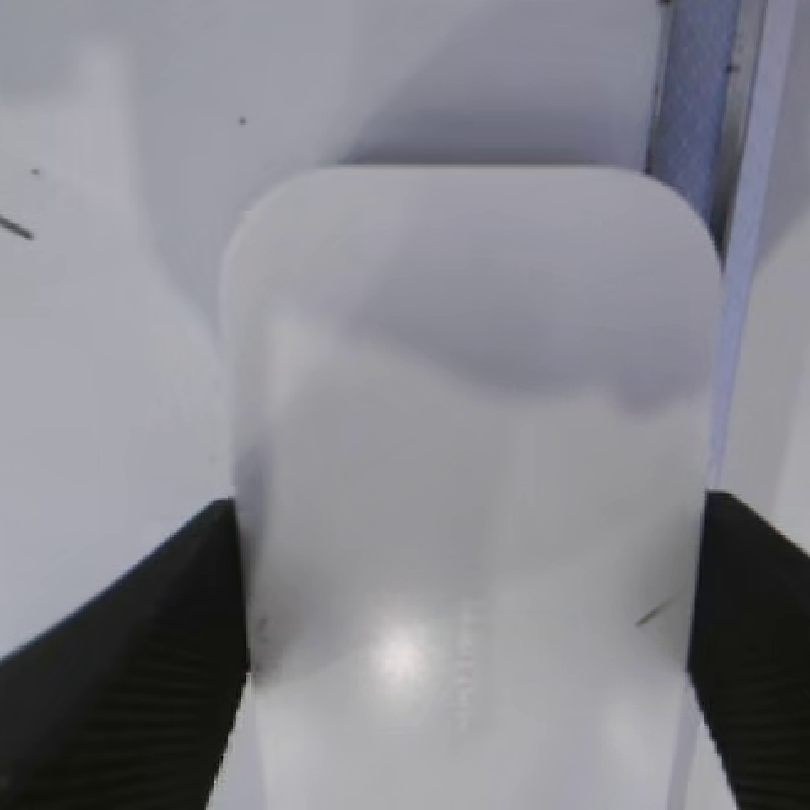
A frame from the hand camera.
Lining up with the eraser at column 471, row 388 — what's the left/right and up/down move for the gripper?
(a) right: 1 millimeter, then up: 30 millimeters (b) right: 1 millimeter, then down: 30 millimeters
a
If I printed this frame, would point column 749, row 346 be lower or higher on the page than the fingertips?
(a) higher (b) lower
a
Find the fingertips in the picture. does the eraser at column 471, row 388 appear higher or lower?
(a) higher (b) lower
a
